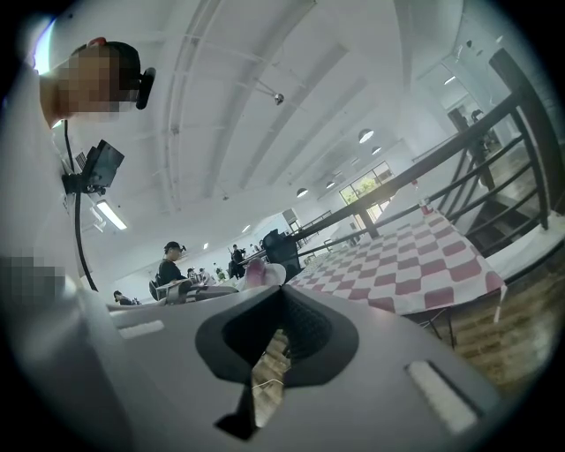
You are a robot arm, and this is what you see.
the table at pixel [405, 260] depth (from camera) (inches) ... 17.2
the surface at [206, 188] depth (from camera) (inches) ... 165.9
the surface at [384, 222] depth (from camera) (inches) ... 33.4
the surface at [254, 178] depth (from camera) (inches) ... 201.9
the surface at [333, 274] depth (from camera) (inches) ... 29.2
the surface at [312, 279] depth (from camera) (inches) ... 33.2
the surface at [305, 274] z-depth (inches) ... 38.7
